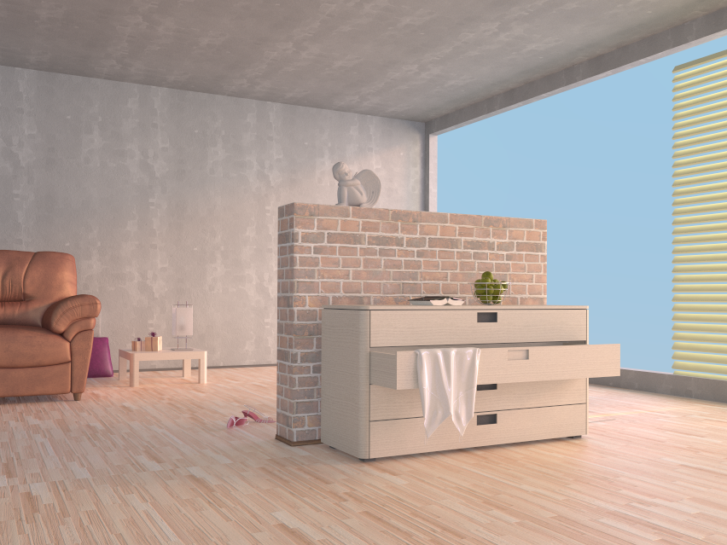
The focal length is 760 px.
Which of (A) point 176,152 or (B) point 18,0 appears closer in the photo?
(B) point 18,0

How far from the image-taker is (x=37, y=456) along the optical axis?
3066mm

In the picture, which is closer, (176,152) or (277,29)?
(277,29)

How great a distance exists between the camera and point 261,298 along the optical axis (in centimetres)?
705

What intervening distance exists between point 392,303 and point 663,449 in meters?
1.35

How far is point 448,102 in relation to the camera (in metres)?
7.09

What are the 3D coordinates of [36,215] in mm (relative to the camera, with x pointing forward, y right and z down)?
(6221, -2638, -459)

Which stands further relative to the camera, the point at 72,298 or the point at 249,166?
the point at 249,166

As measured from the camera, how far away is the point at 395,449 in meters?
2.98

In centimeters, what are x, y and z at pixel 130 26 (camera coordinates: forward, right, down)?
(522, -157, -166)

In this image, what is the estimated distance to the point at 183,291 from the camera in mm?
6737

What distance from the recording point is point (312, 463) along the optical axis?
2.92 m

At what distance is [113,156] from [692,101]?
456cm

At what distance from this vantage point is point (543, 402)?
3.32 m

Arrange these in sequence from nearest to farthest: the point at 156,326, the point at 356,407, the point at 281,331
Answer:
the point at 356,407
the point at 281,331
the point at 156,326

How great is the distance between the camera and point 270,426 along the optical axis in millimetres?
3760

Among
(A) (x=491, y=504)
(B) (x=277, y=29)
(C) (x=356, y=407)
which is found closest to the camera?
(A) (x=491, y=504)

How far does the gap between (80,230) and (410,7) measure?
3.35 meters

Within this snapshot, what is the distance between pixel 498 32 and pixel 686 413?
279 centimetres

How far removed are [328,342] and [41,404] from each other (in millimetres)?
2261

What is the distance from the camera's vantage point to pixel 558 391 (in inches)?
132

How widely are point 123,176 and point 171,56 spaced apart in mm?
1219

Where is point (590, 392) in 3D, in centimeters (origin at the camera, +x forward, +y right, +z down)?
(511, 156, 82)
